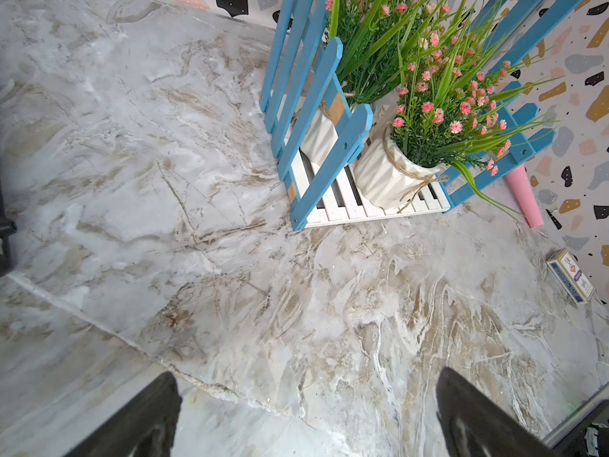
Q: Of the counter seen at (184, 198) and point (204, 413), is the latter farther from the camera?
A: Nope.
Q: Please report the distance between the lens and point (289, 145). Measure in centimetres. Tell me briefly.
A: Point (289, 145) is at a depth of 31.5 cm.
Q: How far would I have to move to get from the counter seen at (184, 198) to point (536, 295) in a straight line (centimetres)? Tell me briefly.
A: The counter seen at (184, 198) and point (536, 295) are 58.7 cm apart.
Q: How far does point (472, 331) lie from the point of view of this shot (centimetres)? Tell me briefly.
A: From where the picture was taken, point (472, 331) is about 35.8 cm away.
Q: How far from the camera would you say point (217, 177) is (centimetres)? Tell me briefly.
A: From where the picture was taken, point (217, 177) is about 31.5 cm away.
Q: In this image, which is closer: point (536, 295) or point (8, 365)? Tell me briefly.
A: From the camera's viewpoint, the closer of point (536, 295) and point (8, 365) is point (8, 365).
